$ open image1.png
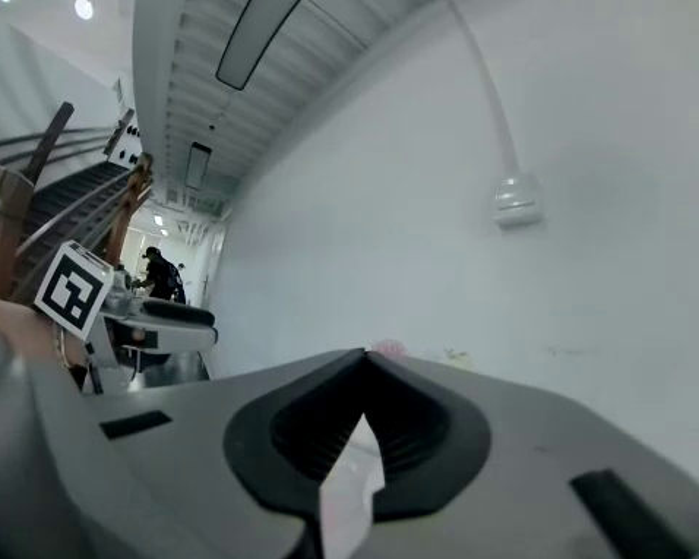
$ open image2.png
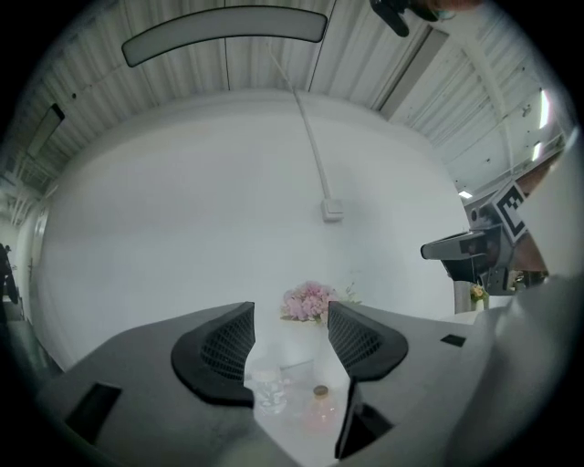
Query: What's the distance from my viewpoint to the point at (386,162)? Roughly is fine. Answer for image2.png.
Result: The camera is 787 mm from the point at (386,162).
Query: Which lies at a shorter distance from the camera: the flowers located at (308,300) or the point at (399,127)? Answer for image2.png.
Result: The flowers located at (308,300), it seems.
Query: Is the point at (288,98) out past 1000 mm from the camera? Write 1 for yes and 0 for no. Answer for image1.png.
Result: 1
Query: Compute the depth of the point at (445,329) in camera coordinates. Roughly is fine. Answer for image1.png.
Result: 435 mm from the camera.
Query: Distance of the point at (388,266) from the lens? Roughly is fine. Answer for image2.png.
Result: Somewhere near 565 mm.
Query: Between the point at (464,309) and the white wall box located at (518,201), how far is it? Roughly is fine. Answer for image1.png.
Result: I get 229 mm.
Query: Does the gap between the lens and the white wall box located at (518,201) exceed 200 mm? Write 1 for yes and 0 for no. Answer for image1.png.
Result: 1
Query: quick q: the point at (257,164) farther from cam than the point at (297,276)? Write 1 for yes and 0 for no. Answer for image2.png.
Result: 1
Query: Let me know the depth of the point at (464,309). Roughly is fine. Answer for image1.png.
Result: 410 mm from the camera.
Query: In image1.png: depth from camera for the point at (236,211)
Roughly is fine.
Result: The camera is 2479 mm from the point at (236,211).
